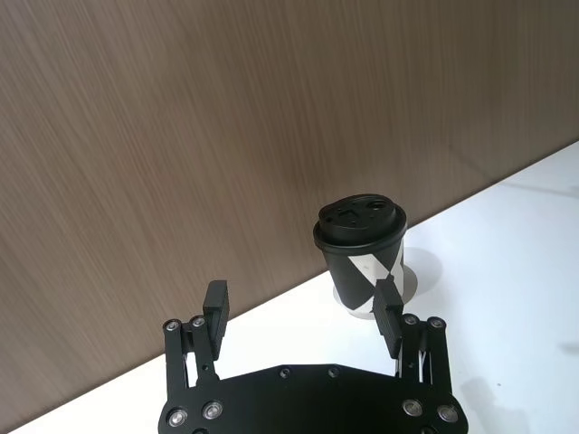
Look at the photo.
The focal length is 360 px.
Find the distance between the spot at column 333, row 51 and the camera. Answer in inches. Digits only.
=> 14.7
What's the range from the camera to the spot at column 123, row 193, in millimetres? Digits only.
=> 330
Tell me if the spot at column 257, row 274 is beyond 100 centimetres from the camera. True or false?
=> false
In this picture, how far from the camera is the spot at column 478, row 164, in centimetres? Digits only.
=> 51.5
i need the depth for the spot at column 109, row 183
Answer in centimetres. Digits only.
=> 32.3
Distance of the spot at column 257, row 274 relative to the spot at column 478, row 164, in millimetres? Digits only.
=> 358
